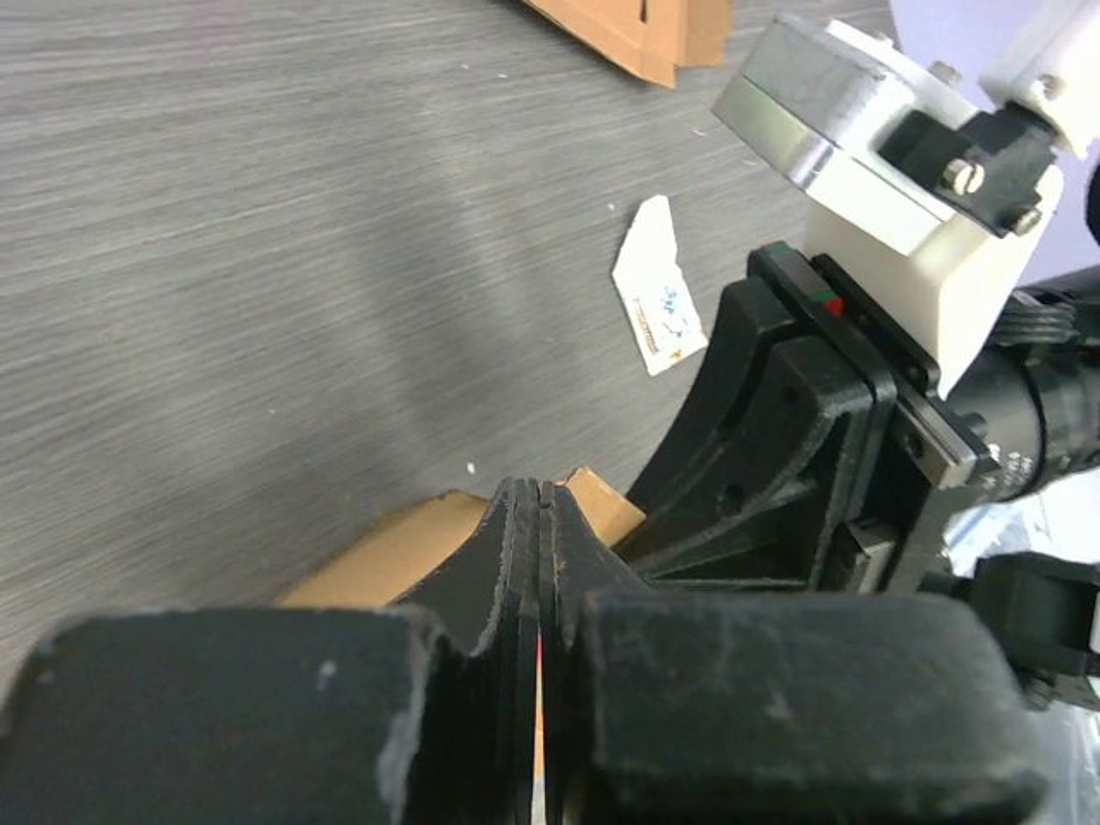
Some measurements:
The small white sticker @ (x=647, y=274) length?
Roughly 0.09 m at its longest.
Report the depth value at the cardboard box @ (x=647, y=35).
It's roughly 0.40 m from the lens.
